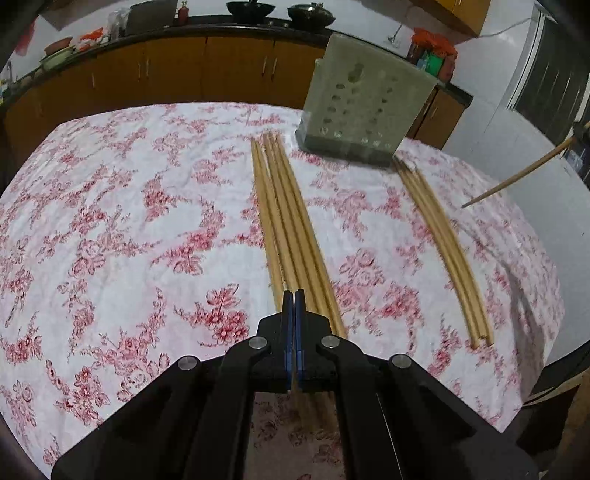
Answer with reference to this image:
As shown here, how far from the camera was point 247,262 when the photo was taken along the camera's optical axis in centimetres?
15.2

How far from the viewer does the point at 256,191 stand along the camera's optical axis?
196 mm

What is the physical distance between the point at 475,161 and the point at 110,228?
2004mm

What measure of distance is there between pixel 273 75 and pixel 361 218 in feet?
4.221

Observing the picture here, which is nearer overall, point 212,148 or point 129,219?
point 129,219

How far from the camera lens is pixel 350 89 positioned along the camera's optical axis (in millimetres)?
193

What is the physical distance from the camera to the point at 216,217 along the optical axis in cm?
16.9

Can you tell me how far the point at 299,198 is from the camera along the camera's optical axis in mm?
197

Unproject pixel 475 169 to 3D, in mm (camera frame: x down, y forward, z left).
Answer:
(-202, 478, -523)

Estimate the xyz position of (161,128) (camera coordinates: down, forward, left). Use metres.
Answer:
(-0.145, 0.234, 0.173)

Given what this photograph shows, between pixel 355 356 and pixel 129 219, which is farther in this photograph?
pixel 129 219

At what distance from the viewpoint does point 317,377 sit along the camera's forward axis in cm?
6.2

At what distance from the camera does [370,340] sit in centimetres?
13.5

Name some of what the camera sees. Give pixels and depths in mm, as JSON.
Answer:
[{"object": "floral tablecloth", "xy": [111, 207], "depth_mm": 149}]

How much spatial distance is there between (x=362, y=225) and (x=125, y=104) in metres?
1.620

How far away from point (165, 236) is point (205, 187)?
6.1 centimetres

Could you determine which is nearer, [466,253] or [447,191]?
[466,253]

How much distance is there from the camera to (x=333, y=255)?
172 mm
